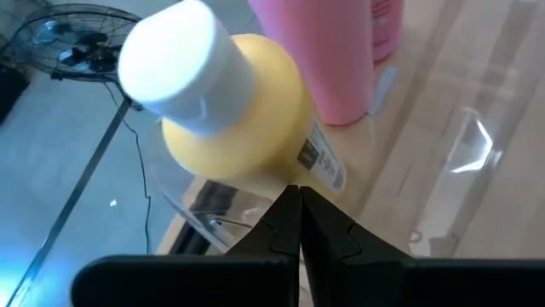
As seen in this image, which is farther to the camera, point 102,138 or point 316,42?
point 102,138

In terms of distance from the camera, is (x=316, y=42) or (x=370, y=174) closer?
(x=316, y=42)

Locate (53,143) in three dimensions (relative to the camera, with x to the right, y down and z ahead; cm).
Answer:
(-134.6, -7.4, 165.9)

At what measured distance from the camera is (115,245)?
4.290 ft

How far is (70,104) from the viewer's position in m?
1.69

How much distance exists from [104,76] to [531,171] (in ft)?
4.84

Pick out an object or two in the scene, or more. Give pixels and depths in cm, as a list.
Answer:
- yellow-orange paint bottle (238, 128): 7.7 cm
- yellow bottle (289, 158): 8.9 cm

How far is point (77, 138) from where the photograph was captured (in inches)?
62.44

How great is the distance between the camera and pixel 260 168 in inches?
3.25

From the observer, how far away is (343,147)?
20.8 centimetres

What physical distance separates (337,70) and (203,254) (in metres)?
0.17

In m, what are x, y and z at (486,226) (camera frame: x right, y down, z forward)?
(0.129, 0.043, 0.166)

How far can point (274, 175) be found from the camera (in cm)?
9.3

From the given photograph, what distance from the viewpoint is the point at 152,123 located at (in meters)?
1.41

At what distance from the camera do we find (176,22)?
61 mm

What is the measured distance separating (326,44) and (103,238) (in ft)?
5.12

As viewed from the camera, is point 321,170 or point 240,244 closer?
point 240,244

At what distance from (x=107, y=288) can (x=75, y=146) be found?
6.280ft
